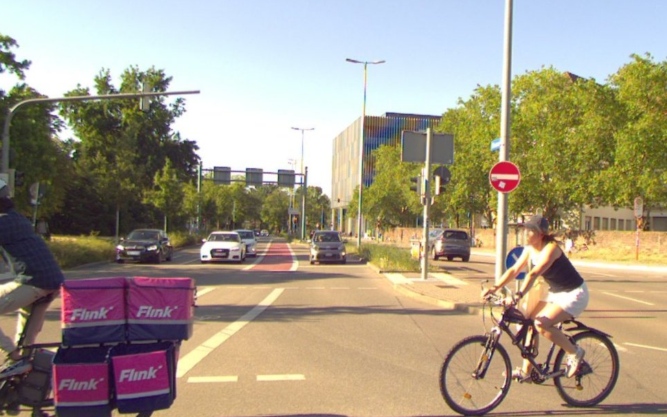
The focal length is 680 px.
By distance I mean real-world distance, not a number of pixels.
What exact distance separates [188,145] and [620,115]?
150 ft

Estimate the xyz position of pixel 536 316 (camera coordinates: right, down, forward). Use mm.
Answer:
(1709, 871, 5667)

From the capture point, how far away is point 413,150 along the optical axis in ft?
70.0

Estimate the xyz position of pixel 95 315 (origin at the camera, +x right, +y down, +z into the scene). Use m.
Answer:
(-1.69, 0.73, 4.83)

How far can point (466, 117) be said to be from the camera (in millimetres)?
76538

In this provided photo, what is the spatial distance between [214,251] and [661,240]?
4380cm

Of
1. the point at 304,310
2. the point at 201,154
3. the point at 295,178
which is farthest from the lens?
the point at 201,154

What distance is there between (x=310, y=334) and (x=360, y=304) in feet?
13.5

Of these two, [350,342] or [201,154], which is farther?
[201,154]

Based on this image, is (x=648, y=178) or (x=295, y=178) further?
(x=295, y=178)

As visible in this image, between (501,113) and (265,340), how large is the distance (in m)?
61.5

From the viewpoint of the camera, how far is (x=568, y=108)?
6657 cm

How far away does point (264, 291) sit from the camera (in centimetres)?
1628

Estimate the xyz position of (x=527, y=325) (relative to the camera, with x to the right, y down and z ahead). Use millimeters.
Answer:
(1668, 967, 5811)

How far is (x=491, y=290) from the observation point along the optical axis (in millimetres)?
5674

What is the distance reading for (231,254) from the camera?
29.7 metres

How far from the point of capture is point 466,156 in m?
71.5

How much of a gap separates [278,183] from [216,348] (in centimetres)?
6203

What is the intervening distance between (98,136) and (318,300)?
66922 mm

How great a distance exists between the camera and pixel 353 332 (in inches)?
389

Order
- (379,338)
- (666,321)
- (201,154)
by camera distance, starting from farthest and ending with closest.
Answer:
(201,154), (666,321), (379,338)

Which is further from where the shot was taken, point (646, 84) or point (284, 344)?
point (646, 84)

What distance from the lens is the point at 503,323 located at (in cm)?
560
